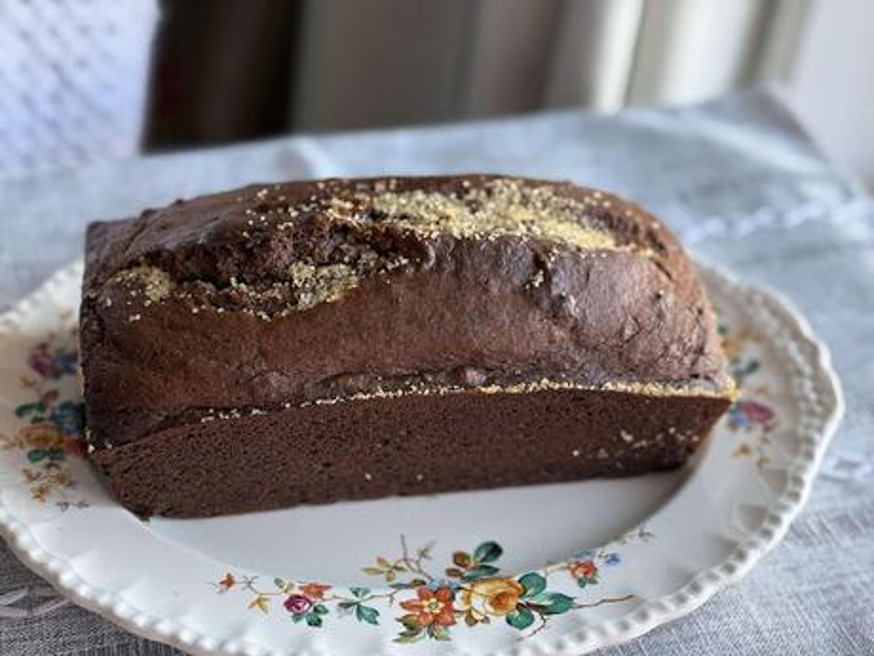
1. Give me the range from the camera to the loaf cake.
I'd say 24.2 in.
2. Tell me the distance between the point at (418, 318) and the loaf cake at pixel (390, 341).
Around 0.5 in.
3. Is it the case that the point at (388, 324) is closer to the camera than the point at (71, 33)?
yep
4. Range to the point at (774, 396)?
The depth is 27.8 in.
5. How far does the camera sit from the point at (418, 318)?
I'd estimate 24.3 in.
